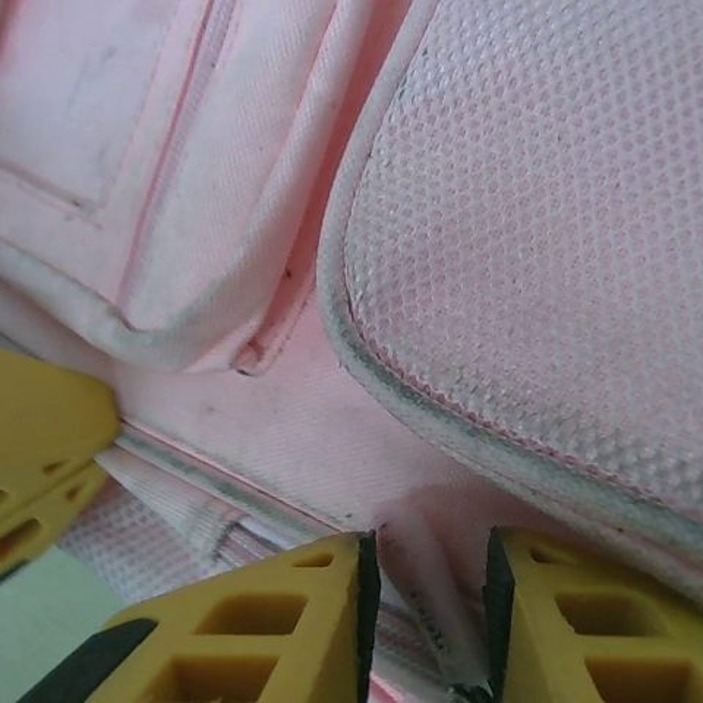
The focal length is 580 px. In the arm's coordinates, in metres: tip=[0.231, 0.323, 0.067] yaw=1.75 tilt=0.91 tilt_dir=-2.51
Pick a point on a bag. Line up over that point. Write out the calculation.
Bag: pixel (607, 270)
Where the gripper would land: (437, 555)
Gap right in the image ~ 0.036 m
Gap up in the image ~ 0.036 m
Image right, in the arm's axes = (cos(yaw), sin(yaw)) = (cos(1.75), sin(1.75)) = (-0.178, 0.984)
Image up, in the arm's axes = (-sin(yaw), cos(yaw)) = (-0.984, -0.178)
Move = gap right * image right + gap up * image up = 0.036 * (-0.178, 0.984) + 0.036 * (-0.984, -0.178) = (-0.042, 0.029) m
Target = tip + move = (0.231, 0.323) + (-0.042, 0.029) = (0.189, 0.352) m
Length of the move = sqrt((-0.042)**2 + 0.029**2) = 0.051 m
Lined up before the move (within 0.02 m)? 0.051 >= 0.02, so no
